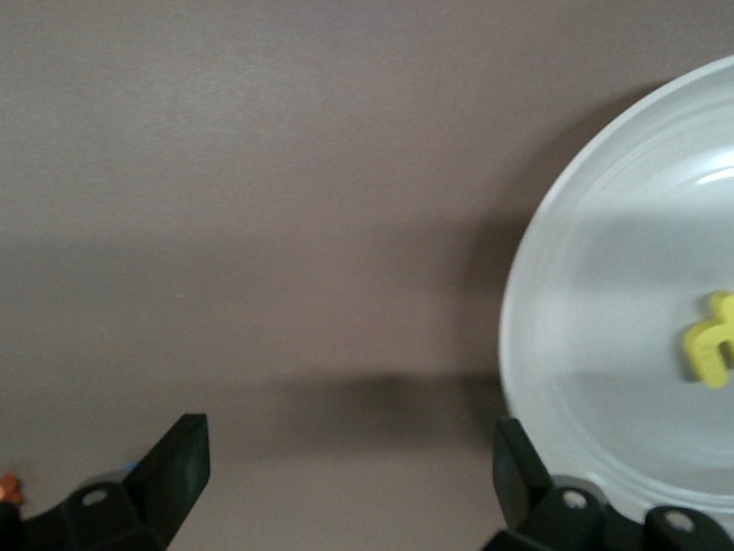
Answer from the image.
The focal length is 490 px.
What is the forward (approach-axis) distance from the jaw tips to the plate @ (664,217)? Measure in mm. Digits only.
29
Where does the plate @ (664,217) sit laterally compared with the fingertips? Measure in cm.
right 12
